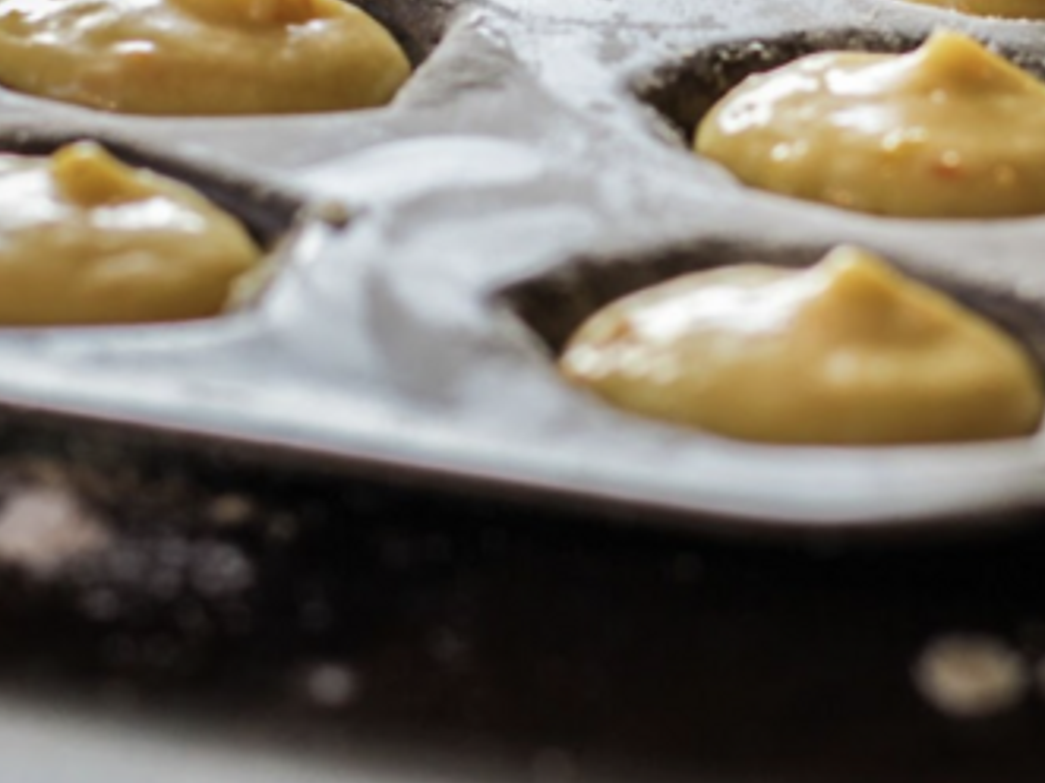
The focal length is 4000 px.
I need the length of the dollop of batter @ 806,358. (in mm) 47
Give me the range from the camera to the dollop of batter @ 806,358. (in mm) 397
